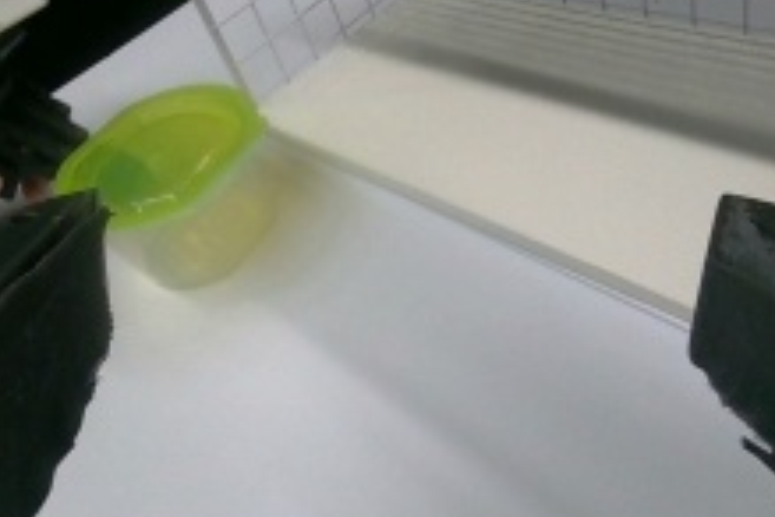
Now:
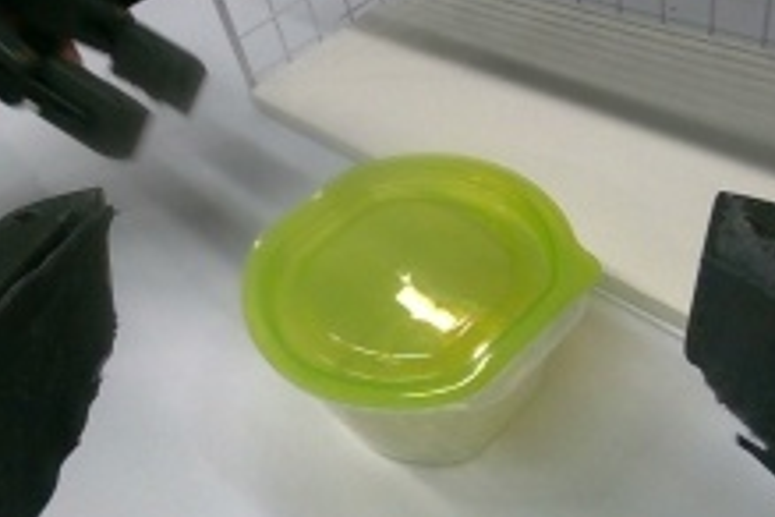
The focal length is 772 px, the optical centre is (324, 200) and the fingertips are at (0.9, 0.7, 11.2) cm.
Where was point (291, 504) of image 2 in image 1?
[310, 505]
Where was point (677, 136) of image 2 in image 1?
[665, 129]
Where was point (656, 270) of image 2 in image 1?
[653, 261]
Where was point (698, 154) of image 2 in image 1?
[687, 145]
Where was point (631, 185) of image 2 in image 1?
[625, 180]
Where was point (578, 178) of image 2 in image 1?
[573, 178]
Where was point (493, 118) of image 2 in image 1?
[489, 123]
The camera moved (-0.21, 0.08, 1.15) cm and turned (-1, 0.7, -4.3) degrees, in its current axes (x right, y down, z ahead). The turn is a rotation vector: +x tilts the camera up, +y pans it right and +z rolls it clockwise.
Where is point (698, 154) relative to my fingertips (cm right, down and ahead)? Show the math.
Match in image 1: (687, 145)
Lens distortion: small, but the point shifts too little to triangulate reliably
Depth ~ 31.1 cm
Right of the camera = (x - centre x) * depth / focal length = (698 - 324) * 31.1 / 772 = 15.1 cm
Down from the camera = (y - centre y) * depth / focal length = (154 - 200) * 31.1 / 772 = -1.9 cm
Offset = (right, down, depth) - fingertips = (15.1, -1.9, 31.1) - (0.9, 0.7, 11.2) = (14.2, -2.6, 19.9) cm
Between the fingers? no
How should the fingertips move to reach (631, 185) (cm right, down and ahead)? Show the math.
Match in image 1: (625, 180)
Lens distortion: small
Without the rotation = (625, 180) rotated by (1, -0.7, 4.3) degrees = (615, 189)
Shift in x = 615 - 631 = -16 px
Pixels from centre = 615 - 324 = 291 px
Depth = (focal length * move right - pixels from centre * move ahead) / shift = (772 * (-0.21) - 291 * 1.15) / (-16) = (-162.12 - 334.65) / (-16) = -496.77 / (-16) = 31.0 cm
Right of the camera = (x - centre x) * depth / focal length = (631 - 324) * 31.0 / 772 = 12.3 cm
Down from the camera = (y - centre y) * depth / focal length = (185 - 200) * 31.0 / 772 = -0.6 cm
Offset = (right, down, depth) - fingertips = (12.3, -0.6, 31.0) - (0.9, 0.7, 11.2) = (11.4, -1.3, 19.8) cm
Between the fingers? no
